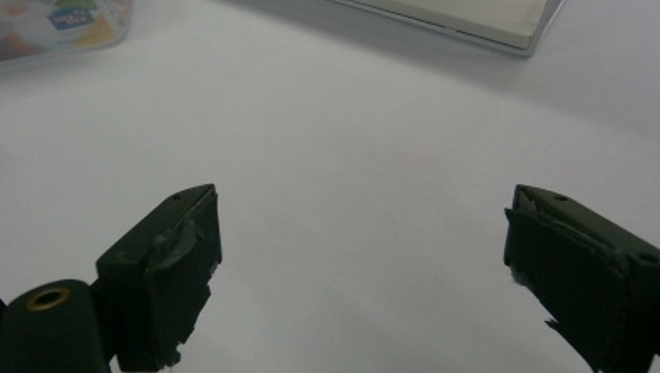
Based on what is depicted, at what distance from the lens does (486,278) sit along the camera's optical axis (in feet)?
0.547

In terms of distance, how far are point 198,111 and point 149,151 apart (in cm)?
4.2

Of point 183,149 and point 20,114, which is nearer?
point 183,149

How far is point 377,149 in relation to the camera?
214mm

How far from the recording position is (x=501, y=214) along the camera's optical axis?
18.4 cm

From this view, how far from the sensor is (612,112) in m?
0.215

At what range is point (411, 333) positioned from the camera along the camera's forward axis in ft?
0.514

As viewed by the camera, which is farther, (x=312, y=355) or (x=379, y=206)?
(x=379, y=206)

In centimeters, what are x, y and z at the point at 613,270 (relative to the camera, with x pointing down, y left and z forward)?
(1.5, -5.1, 6.5)

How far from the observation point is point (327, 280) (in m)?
0.173

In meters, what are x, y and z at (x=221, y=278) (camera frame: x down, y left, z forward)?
(0.045, 0.053, 0.179)

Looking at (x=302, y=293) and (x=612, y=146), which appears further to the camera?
(x=612, y=146)

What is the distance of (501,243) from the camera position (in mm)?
176

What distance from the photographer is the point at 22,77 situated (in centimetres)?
29.0

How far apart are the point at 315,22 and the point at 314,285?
0.219 metres

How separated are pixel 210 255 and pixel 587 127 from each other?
22.1 cm

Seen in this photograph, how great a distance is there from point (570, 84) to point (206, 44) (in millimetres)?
267
